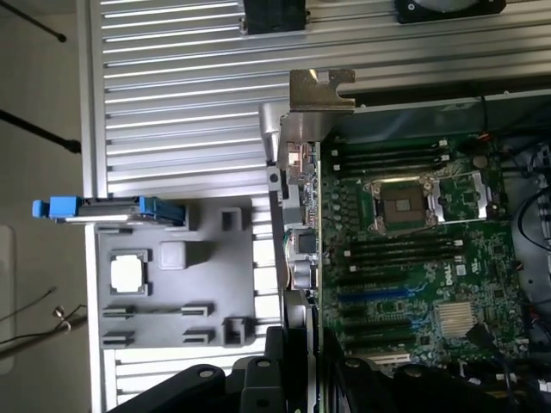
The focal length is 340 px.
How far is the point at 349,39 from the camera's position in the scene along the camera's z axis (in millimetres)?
506

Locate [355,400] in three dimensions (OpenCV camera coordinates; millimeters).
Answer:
(19, 45, 79)

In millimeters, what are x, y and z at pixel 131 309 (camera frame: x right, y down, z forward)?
(-199, 137, 468)

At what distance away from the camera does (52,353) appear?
1.316 metres

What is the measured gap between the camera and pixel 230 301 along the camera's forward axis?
470 mm

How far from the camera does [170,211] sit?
0.400 m

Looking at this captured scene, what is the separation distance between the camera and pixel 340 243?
18.02 inches

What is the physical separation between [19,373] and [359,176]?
5.132ft

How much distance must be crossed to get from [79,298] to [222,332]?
1.142 meters

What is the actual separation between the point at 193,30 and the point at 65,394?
4.715 ft

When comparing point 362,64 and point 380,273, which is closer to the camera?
point 380,273

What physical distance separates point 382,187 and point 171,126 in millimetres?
318

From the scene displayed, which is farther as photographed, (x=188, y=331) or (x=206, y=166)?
(x=206, y=166)

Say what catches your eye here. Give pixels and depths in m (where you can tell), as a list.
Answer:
- green motherboard [413, 249]: 0.453 m
- grey parts tray [173, 275]
- gpu [299, 242]
- blue-railed hard drive [108, 209]: 0.336 m

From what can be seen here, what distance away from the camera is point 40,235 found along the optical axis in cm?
134.5

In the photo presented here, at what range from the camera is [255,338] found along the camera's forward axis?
0.471m

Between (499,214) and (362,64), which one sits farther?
(362,64)

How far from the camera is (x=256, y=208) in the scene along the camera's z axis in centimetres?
48.6
